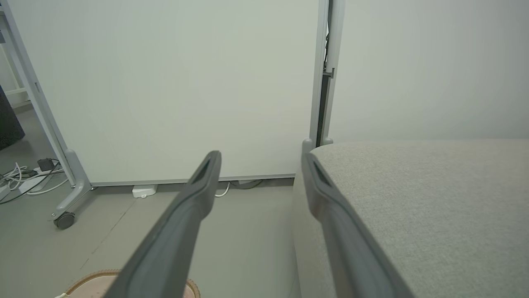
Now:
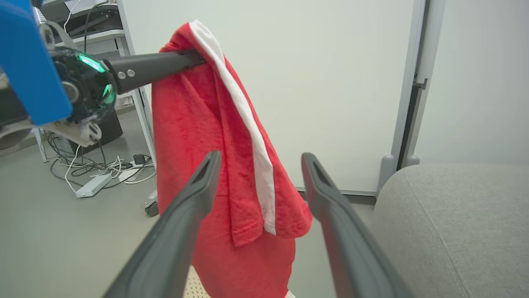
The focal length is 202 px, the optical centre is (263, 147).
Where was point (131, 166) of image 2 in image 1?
[36, 174]
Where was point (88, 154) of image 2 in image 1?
out of view
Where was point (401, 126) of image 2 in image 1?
[316, 111]
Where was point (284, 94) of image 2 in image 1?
[205, 83]
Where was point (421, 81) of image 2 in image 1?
[330, 70]
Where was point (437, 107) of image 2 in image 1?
[343, 93]
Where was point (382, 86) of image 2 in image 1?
[297, 75]
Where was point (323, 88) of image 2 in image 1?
[244, 76]
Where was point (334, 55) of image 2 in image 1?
[251, 43]
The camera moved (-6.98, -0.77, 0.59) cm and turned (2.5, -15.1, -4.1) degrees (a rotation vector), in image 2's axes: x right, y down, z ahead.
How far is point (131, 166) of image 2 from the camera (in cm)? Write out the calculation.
Match in image 1: (36, 174)
Lens distortion: too large to triangulate
Estimated depth ≈ 128.2 cm
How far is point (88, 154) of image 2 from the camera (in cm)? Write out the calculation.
Match in image 1: out of view, so can't triangulate
Estimated depth ≈ 165.6 cm
